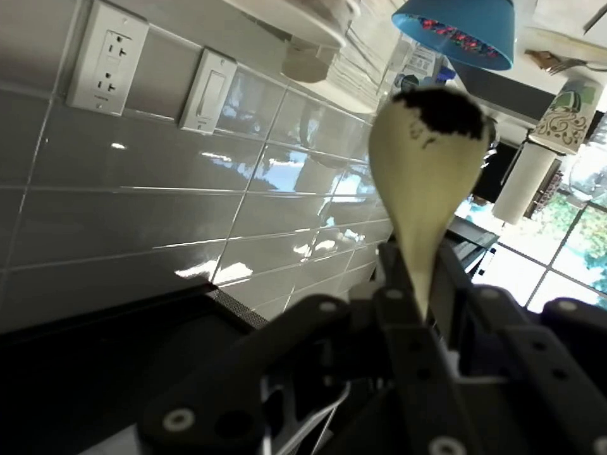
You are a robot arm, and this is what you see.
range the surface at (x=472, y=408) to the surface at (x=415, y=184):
0.08 meters
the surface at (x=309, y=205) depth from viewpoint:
1.17 meters
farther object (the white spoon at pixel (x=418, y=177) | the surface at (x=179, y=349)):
the surface at (x=179, y=349)
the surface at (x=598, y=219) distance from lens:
4.86 meters
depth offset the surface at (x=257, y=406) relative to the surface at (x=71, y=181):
-0.49 meters
